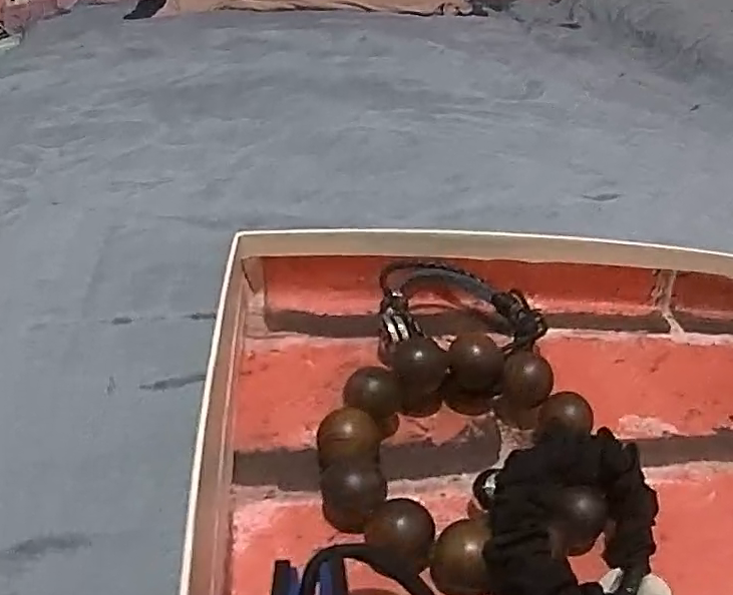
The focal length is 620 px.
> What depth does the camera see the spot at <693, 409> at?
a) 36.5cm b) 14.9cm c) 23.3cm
c
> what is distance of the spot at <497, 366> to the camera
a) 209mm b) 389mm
a
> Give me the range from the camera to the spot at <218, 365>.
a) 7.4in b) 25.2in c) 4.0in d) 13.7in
a
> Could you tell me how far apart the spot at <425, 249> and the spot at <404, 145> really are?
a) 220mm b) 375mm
a
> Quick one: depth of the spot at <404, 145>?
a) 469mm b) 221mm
a
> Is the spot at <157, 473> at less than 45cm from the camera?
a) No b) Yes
b
